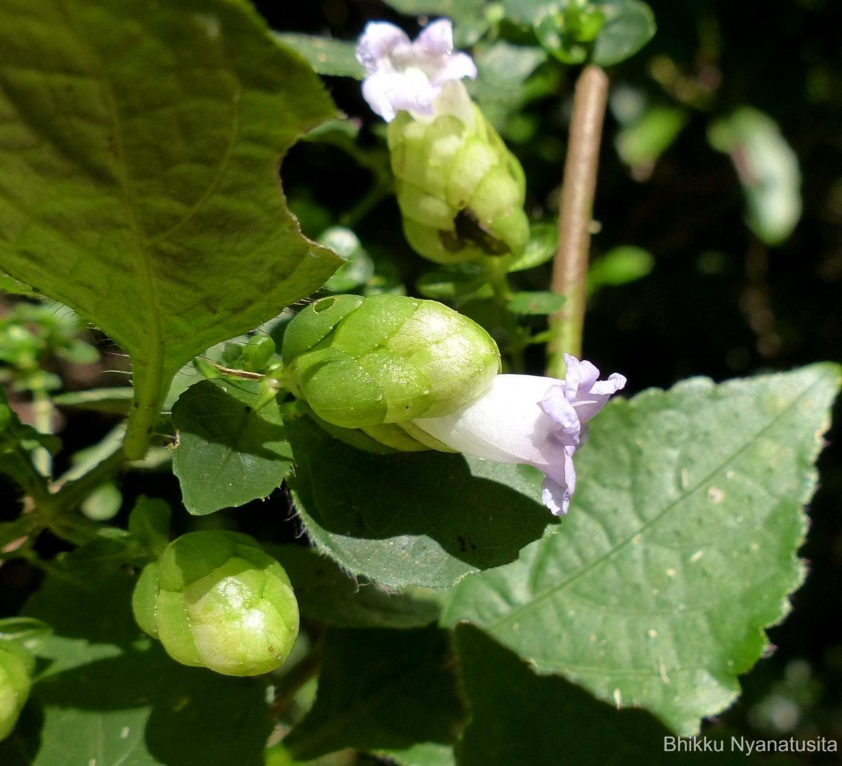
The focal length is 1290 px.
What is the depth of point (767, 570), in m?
0.16
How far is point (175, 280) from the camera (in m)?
0.11
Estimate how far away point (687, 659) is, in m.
0.16
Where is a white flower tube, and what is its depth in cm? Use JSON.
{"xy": [530, 424], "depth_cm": 12.0}
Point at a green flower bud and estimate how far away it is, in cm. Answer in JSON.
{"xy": [386, 360], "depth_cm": 11.4}
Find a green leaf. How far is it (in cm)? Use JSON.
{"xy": [411, 508], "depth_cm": 12.6}
